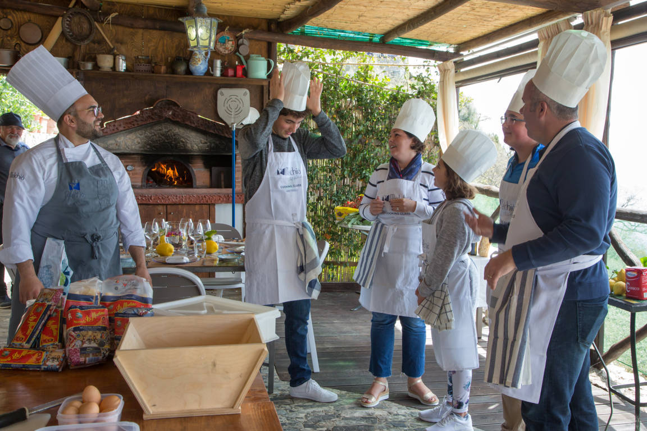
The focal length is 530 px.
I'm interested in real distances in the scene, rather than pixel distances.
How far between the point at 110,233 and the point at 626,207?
3490mm

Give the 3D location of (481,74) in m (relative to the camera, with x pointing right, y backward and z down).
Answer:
(1.75, -5.93, -1.57)

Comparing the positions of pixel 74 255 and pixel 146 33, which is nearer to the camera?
pixel 74 255

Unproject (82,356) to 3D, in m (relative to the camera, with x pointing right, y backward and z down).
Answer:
(-0.66, -1.47, 0.39)

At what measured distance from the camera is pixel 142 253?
2598mm

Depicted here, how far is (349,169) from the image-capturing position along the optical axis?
6664 millimetres

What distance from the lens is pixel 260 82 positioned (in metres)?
6.35

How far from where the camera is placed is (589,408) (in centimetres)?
202

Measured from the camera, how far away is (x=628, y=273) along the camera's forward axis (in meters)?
2.77

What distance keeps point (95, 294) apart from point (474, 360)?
2.03 m

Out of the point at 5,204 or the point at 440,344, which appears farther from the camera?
the point at 440,344

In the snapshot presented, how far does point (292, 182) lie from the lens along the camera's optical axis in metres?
3.22

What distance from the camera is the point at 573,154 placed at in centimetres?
180

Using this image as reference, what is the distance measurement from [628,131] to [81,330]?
4.09m

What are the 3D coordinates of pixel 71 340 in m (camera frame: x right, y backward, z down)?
(-0.70, -1.47, 0.35)

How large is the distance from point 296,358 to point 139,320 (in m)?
2.02

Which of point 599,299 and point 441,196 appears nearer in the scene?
point 599,299

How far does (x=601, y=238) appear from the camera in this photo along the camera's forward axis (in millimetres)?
1791

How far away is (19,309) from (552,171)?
2.23 metres

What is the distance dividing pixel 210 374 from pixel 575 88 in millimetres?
1594

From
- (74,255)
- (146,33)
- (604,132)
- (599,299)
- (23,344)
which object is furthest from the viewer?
(146,33)

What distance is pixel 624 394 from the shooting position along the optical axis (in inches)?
150

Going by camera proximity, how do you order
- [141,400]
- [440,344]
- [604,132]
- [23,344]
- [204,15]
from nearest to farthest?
[141,400] → [23,344] → [440,344] → [604,132] → [204,15]
